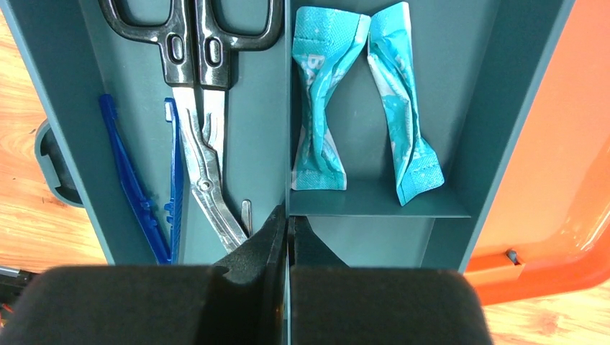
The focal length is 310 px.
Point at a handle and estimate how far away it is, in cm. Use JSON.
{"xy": [216, 41], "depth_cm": 10.8}
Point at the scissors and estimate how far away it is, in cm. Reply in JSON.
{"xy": [196, 44], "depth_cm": 11.0}
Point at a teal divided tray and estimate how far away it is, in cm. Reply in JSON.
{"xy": [483, 39], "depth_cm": 11.9}
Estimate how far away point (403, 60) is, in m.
0.114
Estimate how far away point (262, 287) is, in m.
0.047
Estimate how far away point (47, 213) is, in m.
0.311
